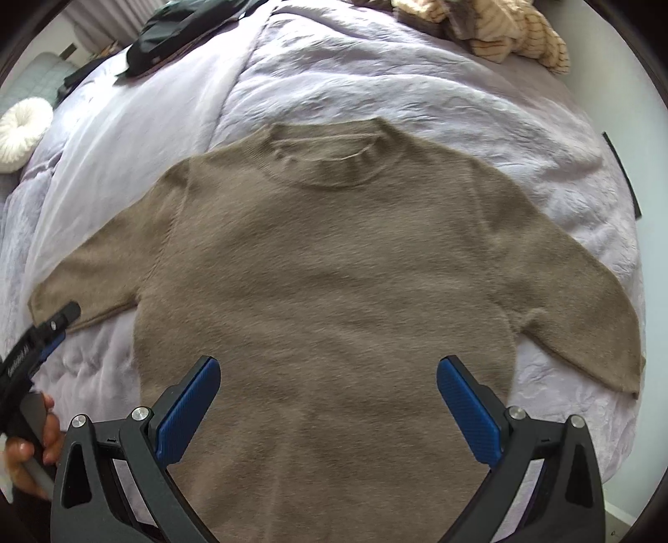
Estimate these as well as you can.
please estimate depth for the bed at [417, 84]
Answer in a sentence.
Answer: Measured from the camera, the bed at [417, 84] is 237mm away.
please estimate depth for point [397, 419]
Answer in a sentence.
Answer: Measured from the camera, point [397, 419] is 203mm away.
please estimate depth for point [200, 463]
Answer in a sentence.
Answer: Measured from the camera, point [200, 463] is 213mm away.
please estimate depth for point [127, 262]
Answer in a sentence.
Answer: Measured from the camera, point [127, 262] is 260mm away.
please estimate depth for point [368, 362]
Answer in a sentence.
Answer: Measured from the camera, point [368, 362] is 216mm away.
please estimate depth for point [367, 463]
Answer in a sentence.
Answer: Measured from the camera, point [367, 463] is 197mm away.
